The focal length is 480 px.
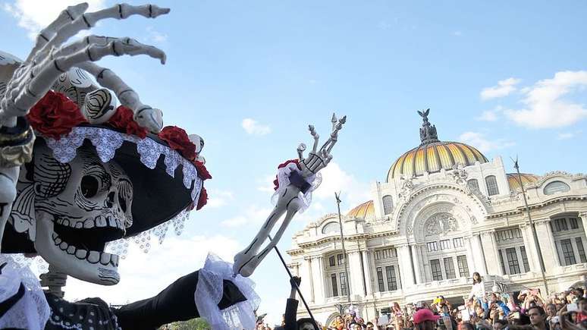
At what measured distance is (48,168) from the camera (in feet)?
11.3

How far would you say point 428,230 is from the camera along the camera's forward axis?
41.1 m

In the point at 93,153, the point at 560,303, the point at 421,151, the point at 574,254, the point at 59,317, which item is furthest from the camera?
the point at 421,151

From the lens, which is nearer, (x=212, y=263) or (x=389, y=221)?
(x=212, y=263)

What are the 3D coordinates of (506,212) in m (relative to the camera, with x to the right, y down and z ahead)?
(16.98, 3.81, 38.66)

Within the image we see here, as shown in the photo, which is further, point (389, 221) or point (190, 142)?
point (389, 221)

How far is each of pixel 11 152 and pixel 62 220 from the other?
1396 mm

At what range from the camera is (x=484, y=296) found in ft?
44.2

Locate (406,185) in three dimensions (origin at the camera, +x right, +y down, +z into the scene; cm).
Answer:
(953, 172, 4072)

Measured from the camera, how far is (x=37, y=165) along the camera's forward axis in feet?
11.3

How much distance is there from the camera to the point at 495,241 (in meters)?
38.8

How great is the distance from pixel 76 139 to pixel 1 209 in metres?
1.10

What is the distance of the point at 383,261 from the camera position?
43.2 meters

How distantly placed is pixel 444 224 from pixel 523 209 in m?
6.21

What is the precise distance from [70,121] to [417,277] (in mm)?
39894

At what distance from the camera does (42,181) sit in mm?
3412

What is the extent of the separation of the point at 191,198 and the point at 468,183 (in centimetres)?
4085

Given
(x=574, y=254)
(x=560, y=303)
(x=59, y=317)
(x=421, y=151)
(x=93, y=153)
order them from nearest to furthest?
(x=59, y=317)
(x=93, y=153)
(x=560, y=303)
(x=574, y=254)
(x=421, y=151)

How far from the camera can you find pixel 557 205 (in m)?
37.3

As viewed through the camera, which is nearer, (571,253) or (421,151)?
(571,253)

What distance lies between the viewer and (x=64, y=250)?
338cm

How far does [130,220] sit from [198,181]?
0.64 meters

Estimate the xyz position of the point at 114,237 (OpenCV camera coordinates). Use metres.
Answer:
(-1.38, 0.56, 3.73)
